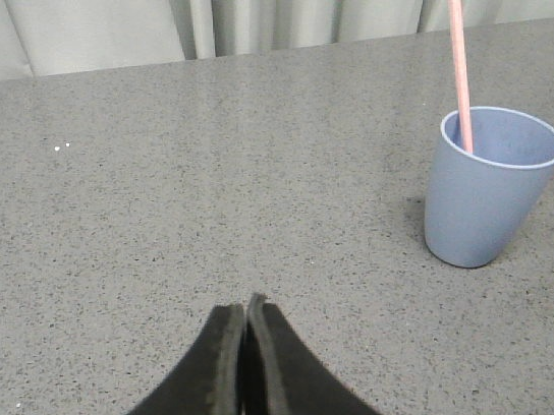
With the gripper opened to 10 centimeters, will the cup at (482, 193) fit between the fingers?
yes
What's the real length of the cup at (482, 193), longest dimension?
11.6 centimeters
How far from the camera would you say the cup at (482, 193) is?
32.8 centimeters
